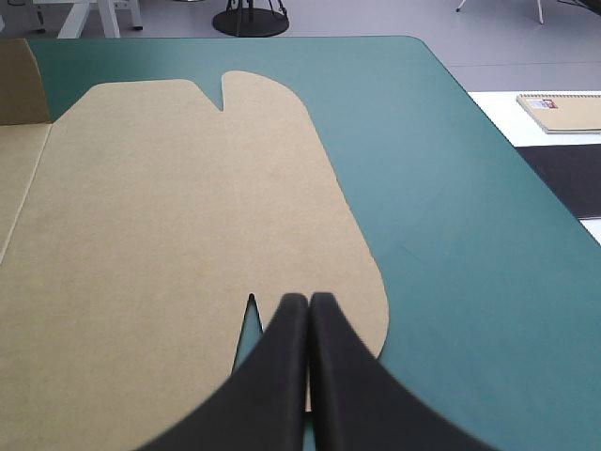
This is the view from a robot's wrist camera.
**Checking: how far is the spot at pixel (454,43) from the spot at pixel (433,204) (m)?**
2.783 m.

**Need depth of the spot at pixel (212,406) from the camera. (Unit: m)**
0.072 m.

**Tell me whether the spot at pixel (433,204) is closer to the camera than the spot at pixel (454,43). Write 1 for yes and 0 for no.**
1

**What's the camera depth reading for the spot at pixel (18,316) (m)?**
0.327 m.

